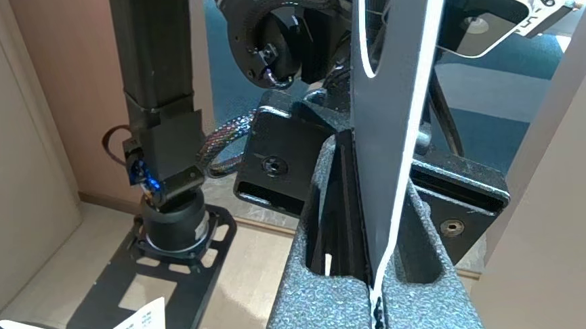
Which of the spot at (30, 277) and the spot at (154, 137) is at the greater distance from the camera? The spot at (30, 277).
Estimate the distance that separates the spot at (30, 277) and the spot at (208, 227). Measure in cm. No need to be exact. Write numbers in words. Seventy-five centimetres.
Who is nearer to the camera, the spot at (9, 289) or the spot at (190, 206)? The spot at (190, 206).
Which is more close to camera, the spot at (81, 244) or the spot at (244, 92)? The spot at (81, 244).
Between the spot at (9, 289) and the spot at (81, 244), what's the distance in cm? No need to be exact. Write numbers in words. Twenty centimetres.
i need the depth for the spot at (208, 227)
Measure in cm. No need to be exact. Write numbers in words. Sixty-five centimetres.
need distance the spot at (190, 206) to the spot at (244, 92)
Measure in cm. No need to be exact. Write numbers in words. One hundred thirty-nine centimetres.
